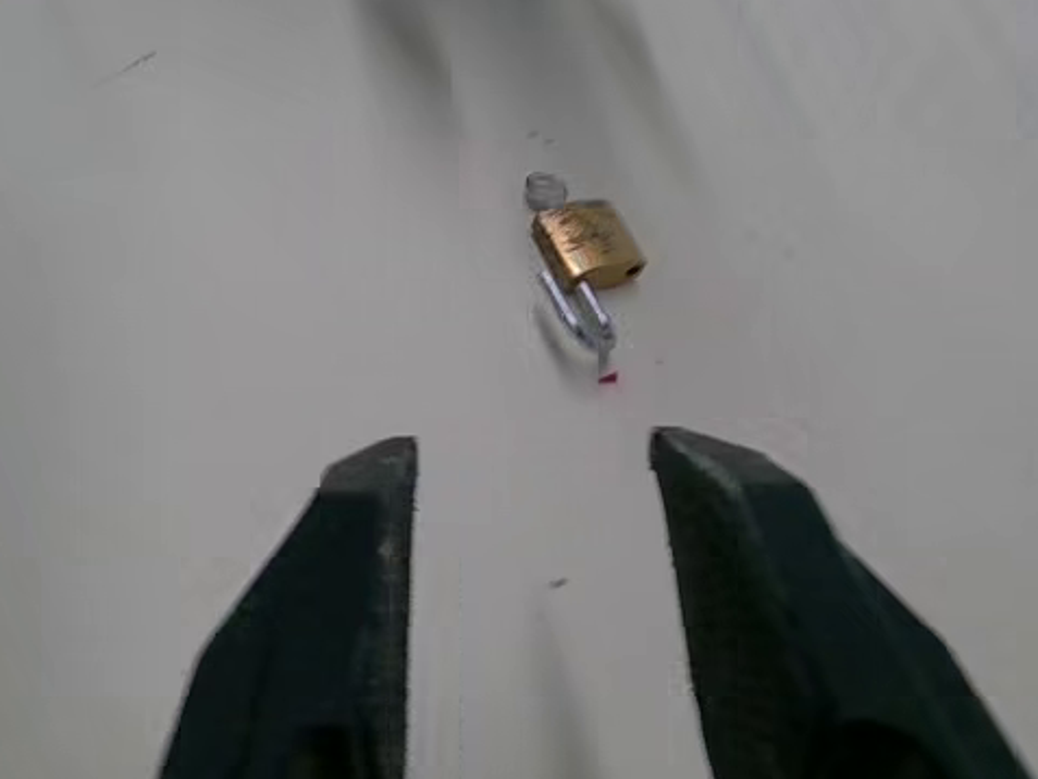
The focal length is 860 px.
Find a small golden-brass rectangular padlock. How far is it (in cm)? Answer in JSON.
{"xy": [582, 240], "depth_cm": 21.6}
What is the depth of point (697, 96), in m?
0.268
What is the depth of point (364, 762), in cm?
6.3
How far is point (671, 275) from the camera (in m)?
0.231
